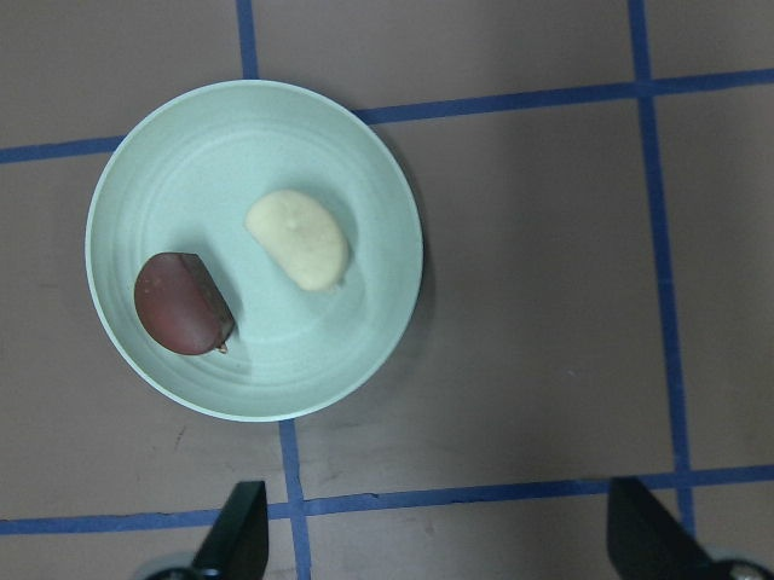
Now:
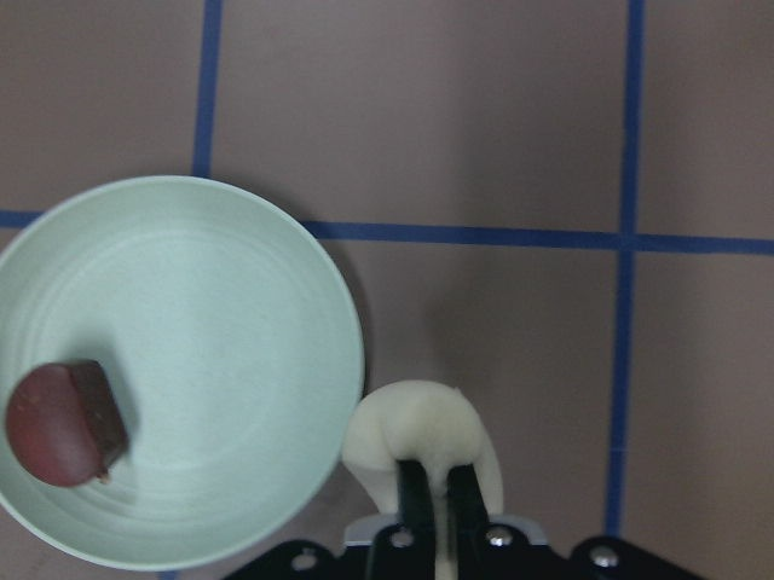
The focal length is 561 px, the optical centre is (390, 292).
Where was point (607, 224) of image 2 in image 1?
[623, 74]
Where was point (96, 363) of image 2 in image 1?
[196, 255]
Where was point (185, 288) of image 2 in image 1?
[259, 184]
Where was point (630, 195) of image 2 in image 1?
[644, 43]
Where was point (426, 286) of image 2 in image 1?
[467, 155]
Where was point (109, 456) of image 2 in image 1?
[225, 327]
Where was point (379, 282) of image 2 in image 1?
[424, 156]
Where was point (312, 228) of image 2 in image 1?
[359, 117]
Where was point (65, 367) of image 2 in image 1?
[176, 254]
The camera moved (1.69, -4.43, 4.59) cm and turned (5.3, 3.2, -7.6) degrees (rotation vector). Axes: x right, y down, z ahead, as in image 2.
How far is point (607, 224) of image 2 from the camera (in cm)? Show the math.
Match in image 1: (623, 74)
Lens distortion: small
With the camera's turn undone = (623, 74) rotated by (-5.3, -3.2, 7.6) degrees = (603, 164)
Disparity in y = 164 − 224 = -60 px
Pixels from centre = 164 − 292 = -128 px
Depth = (focal length × move down − pixels from centre × move ahead) ÷ disparity = (561 × (-4.43) − (-128) × 4.59) ÷ (-60) = (-2485.23 − (-587.52)) ÷ (-60) = -1897.71 ÷ (-60) = 31.6 cm
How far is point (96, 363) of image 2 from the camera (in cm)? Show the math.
Match in image 1: (196, 255)
Lens distortion: small
With the camera's turn undone = (196, 255) rotated by (-5.3, -3.2, 7.6) degrees = (164, 279)
Disparity in y = 279 − 363 = -84 px
Pixels from centre = 279 − 292 = -13 px
Depth = (focal length × move down − pixels from centre × move ahead) ÷ disparity = (561 × (-4.43) − (-13) × 4.59) ÷ (-84) = (-2485.23 − (-59.67)) ÷ (-84) = -2425.56 ÷ (-84) = 28.9 cm
